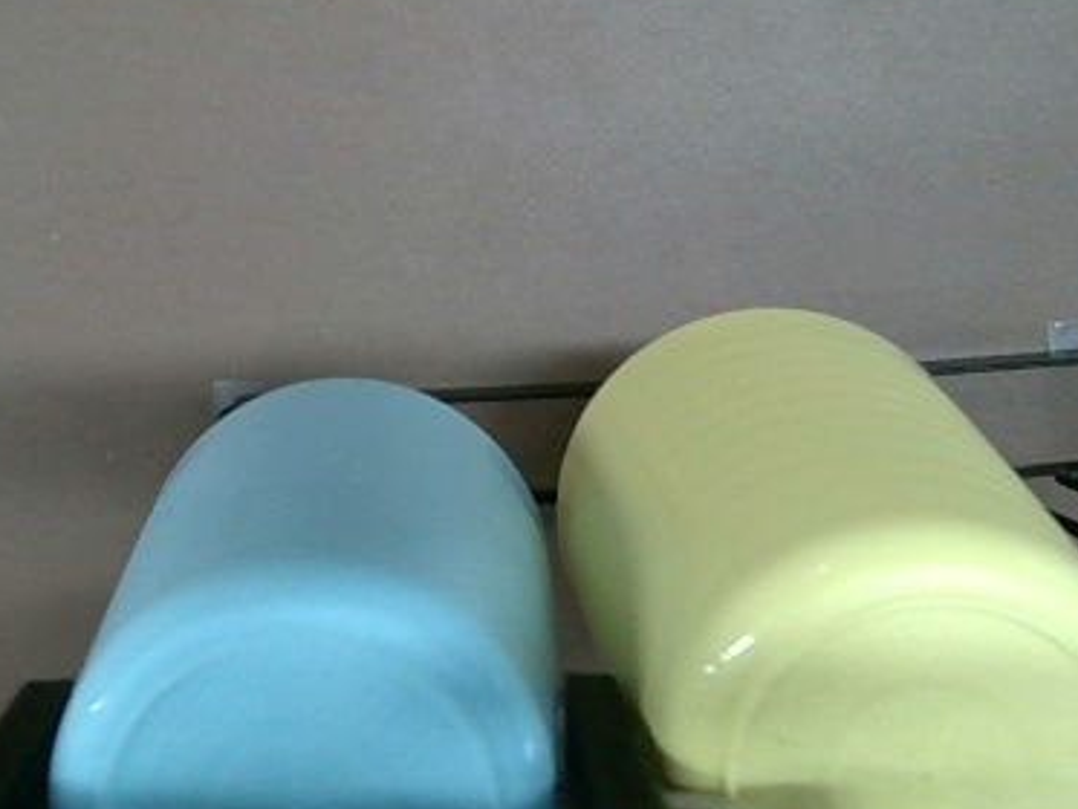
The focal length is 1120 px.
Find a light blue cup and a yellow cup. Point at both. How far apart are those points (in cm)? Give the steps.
Light blue cup: pixel (304, 769), depth ~ 12.5 cm
Yellow cup: pixel (862, 645), depth ~ 12.1 cm
Offset in the image plane ~ 6.3 cm
Depth offset = 12.5 - 12.1 = 0.4 cm
Distance = sqrt(offset in the image plane**2 + depth offset**2) = sqrt(6.3**2 + 0.4**2) = 6.3 cm
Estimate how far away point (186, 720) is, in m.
0.12
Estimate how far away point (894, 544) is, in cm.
12.1
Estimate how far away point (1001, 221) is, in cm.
27.8
